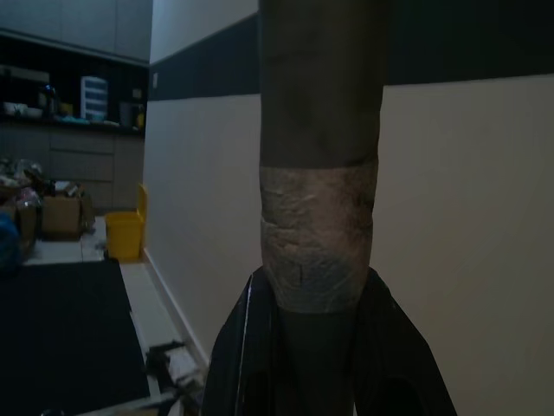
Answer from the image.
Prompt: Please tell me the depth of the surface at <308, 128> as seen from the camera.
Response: 6.3 cm

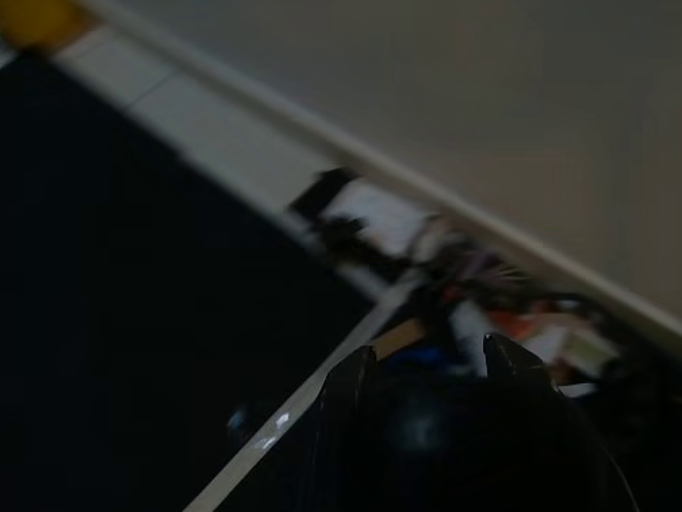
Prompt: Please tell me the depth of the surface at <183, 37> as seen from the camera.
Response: 120.7 cm

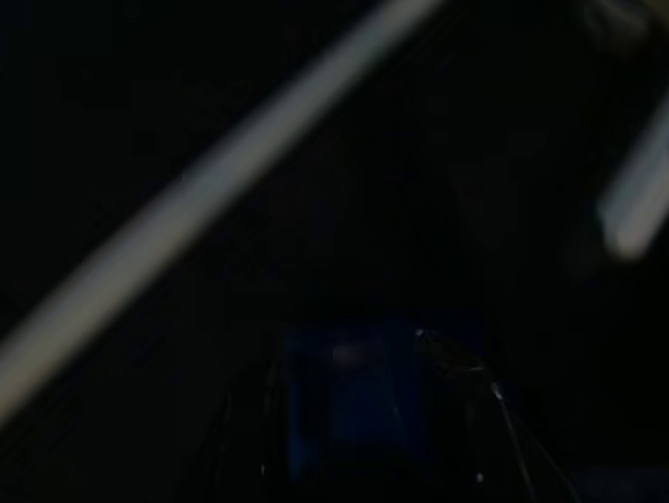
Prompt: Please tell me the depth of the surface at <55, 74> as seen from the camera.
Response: 76.3 cm

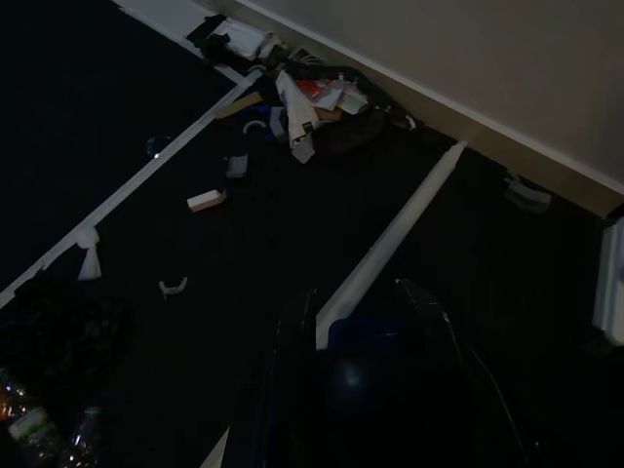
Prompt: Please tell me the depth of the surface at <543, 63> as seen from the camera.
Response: 68.5 cm

